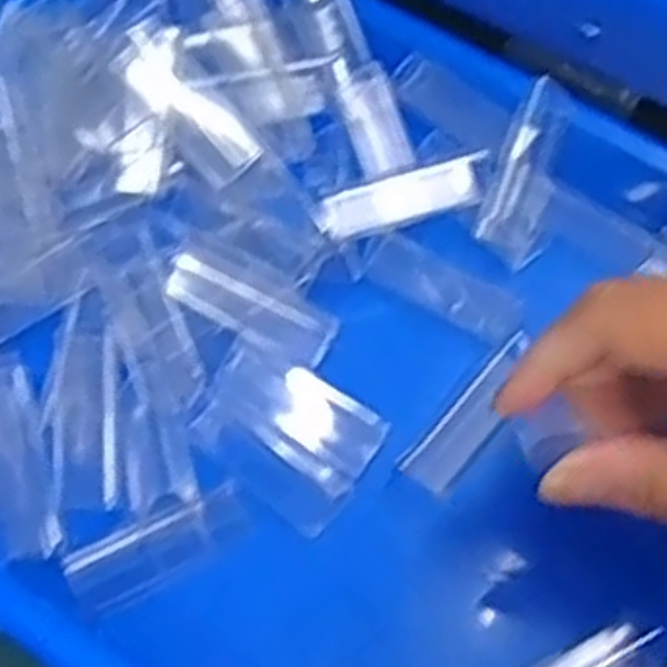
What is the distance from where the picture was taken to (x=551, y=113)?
389 millimetres

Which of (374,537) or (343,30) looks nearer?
(374,537)

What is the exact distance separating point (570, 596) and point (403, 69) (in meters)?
0.19

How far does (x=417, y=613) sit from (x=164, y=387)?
10.1cm

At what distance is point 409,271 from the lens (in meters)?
0.38

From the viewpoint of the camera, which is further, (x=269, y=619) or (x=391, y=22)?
(x=391, y=22)

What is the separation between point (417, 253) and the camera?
1.257ft

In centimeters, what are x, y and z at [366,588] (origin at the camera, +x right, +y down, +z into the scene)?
(1.0, 7.4, 32.9)

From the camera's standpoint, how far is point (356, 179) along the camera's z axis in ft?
1.29

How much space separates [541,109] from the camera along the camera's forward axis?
38.9 cm

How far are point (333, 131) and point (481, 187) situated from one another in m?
0.06

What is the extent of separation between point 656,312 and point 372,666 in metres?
0.13

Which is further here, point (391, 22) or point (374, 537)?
point (391, 22)

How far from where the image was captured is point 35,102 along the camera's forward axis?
0.38 metres

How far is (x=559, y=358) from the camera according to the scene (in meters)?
0.29

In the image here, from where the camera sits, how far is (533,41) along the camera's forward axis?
0.41 metres

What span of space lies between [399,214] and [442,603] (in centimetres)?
13.4

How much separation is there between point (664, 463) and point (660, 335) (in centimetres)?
3.4

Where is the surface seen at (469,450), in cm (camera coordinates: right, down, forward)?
(4.2, 3.6, 34.7)

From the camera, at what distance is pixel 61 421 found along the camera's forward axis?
340 millimetres

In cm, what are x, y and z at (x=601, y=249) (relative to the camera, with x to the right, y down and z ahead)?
(9.3, -2.9, 39.3)
